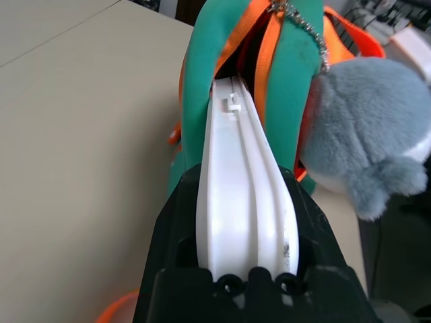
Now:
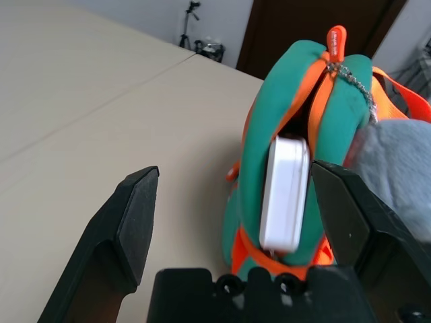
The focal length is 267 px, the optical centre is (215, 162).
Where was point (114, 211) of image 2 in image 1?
on the gripper
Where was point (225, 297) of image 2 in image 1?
on the gripper
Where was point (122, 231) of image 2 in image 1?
on the gripper
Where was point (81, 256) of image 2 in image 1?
on the gripper
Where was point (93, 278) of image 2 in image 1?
on the gripper
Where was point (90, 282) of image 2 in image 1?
on the gripper
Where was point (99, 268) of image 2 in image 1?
on the gripper
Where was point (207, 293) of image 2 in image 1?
on the gripper
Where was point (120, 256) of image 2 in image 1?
on the gripper
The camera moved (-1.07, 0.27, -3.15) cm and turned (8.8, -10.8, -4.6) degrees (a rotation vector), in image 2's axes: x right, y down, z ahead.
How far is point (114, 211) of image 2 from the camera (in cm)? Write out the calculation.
Match in image 1: it moves with the camera, so can't triangulate
Depth ≈ 8.6 cm
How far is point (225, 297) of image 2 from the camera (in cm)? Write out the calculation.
Match in image 1: it moves with the camera, so can't triangulate
Depth ≈ 6.1 cm
